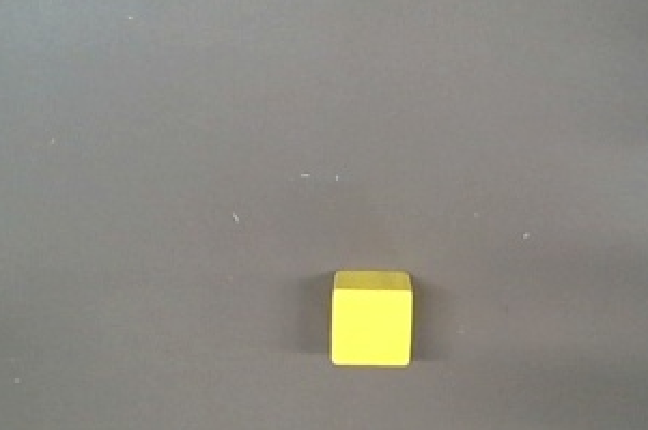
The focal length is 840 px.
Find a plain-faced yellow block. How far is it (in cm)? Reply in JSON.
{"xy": [373, 302], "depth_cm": 51.4}
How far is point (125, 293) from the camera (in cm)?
56.5
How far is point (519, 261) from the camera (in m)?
0.56
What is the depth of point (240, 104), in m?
0.54
